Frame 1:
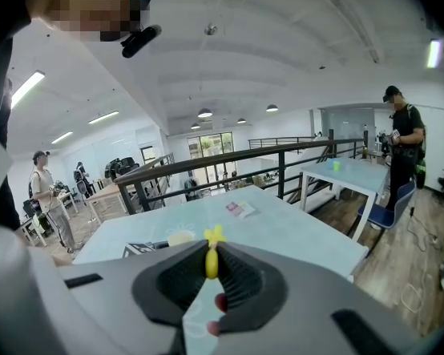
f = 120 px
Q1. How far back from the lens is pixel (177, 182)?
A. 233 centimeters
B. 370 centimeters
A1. B

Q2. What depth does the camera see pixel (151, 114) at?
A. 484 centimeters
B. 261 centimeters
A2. B

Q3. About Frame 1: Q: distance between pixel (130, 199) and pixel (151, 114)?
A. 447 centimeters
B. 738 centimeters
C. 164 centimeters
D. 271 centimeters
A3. D

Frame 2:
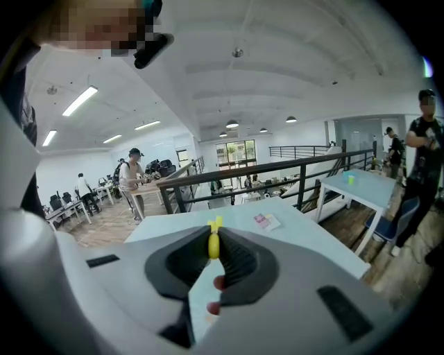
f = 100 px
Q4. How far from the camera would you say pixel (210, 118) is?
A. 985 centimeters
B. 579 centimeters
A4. B

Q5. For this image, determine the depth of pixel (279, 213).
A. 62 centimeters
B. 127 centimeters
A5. A

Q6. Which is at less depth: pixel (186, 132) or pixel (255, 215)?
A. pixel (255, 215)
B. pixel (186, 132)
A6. A

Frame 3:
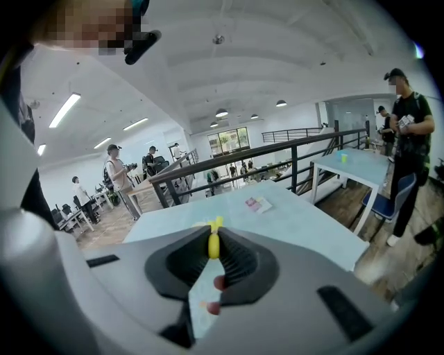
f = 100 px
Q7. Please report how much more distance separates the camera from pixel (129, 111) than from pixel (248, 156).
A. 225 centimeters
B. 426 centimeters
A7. A

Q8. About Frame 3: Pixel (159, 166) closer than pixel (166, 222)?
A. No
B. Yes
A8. A

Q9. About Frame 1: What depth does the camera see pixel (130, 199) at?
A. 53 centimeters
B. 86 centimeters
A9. B

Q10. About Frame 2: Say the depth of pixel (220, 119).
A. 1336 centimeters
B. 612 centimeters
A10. B

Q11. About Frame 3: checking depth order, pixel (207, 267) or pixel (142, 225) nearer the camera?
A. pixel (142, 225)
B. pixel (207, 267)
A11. B

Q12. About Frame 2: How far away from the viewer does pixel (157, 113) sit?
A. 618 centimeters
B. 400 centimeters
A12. B

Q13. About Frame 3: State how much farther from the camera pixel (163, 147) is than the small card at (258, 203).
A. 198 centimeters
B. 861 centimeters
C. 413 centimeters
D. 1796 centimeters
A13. C

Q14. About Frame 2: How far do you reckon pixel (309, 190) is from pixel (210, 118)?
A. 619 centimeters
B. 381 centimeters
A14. A

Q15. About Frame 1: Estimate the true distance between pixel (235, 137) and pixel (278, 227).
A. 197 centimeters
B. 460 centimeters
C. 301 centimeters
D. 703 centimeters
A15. D

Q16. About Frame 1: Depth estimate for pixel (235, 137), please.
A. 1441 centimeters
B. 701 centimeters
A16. B

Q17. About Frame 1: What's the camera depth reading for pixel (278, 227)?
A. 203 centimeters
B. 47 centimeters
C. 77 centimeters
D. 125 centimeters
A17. B

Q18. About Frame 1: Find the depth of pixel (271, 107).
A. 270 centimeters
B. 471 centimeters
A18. B

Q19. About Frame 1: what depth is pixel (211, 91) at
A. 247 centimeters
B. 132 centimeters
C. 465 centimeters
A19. C

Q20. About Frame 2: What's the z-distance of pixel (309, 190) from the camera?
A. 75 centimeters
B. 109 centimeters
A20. B

